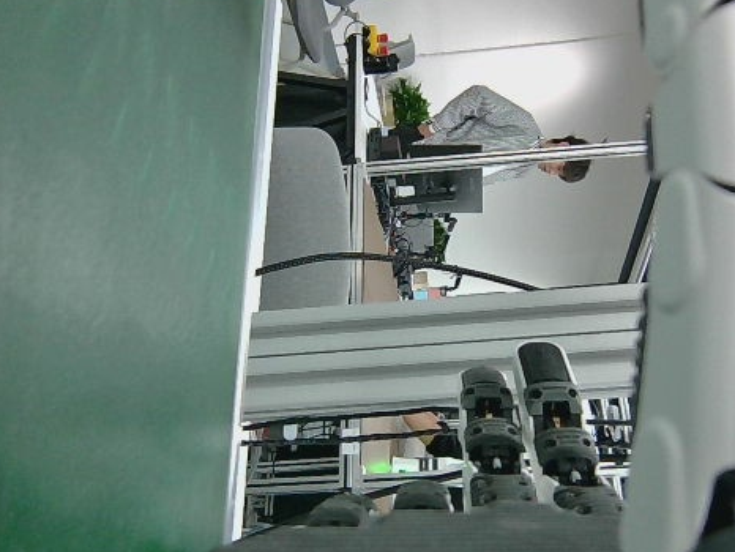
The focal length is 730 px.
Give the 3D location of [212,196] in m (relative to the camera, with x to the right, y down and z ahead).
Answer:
(-0.053, -0.027, 0.259)

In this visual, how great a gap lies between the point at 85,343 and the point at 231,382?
0.121 meters

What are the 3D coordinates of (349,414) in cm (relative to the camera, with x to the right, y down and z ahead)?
(-1.1, 8.2, 43.1)

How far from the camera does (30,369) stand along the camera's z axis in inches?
5.27

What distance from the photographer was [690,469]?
0.208ft

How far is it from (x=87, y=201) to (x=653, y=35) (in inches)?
4.77

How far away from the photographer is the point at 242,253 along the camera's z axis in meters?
0.297

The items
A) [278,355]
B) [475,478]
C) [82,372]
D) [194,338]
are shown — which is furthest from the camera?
[278,355]

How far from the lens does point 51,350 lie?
0.462 feet

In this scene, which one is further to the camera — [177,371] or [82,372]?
[177,371]

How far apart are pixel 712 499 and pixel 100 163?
0.143 m

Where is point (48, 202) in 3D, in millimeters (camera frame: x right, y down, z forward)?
(-60, -14, 143)

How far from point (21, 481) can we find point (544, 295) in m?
0.349

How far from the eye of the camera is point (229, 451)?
0.270 meters

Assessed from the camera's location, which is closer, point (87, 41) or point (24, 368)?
point (24, 368)

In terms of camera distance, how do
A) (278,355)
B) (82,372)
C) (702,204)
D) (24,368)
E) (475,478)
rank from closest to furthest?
1. (702,204)
2. (24,368)
3. (82,372)
4. (475,478)
5. (278,355)

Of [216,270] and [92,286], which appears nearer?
[92,286]

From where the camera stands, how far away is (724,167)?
67 millimetres

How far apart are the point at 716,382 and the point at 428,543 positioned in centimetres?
4.3

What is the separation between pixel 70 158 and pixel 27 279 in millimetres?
30

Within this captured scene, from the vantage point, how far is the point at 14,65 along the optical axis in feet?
0.439

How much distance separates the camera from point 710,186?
0.068m

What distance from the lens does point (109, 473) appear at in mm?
163
